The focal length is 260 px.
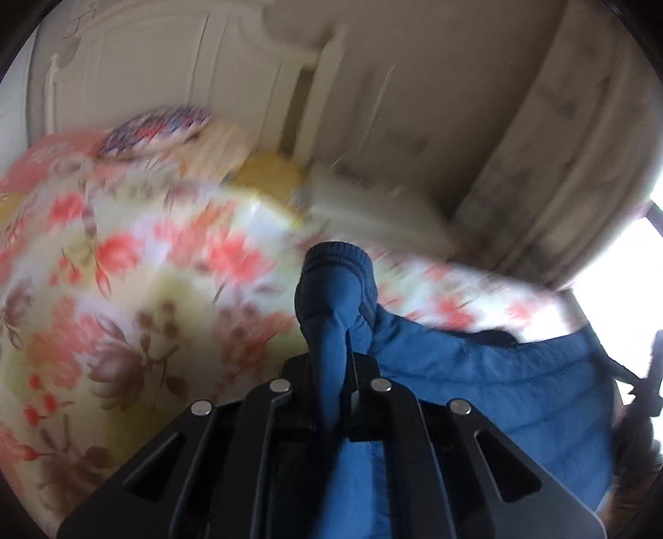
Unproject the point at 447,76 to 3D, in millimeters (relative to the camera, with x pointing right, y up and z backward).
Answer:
(439, 735, -671)

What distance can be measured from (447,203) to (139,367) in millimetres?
1221

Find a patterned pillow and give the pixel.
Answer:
[157, 130]

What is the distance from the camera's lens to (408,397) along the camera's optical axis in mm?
70

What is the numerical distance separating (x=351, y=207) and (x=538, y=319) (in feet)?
1.939

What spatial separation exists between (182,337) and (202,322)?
0.024 m

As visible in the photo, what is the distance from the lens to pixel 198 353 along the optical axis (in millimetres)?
178

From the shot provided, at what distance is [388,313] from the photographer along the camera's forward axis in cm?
20.2

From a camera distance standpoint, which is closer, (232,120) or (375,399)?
(375,399)

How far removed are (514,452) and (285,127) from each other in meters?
0.973

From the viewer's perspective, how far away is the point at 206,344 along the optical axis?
0.614 feet

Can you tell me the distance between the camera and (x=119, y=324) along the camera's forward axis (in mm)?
139

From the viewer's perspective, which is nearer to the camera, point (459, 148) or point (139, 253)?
point (139, 253)

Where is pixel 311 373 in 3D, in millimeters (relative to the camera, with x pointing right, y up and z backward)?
(-7, -36, -89)

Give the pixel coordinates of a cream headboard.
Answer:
[145,62]

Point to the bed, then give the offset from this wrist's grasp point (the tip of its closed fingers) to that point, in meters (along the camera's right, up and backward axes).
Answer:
[165, 270], offset (-0.144, 0.038, -0.061)

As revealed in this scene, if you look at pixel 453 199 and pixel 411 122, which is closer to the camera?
pixel 411 122

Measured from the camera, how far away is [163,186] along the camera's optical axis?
242 millimetres

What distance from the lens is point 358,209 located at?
2.494ft

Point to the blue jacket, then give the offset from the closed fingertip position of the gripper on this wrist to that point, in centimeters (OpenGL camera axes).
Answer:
(497,393), offset (15.6, -7.7, -5.0)

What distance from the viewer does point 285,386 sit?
0.078 m
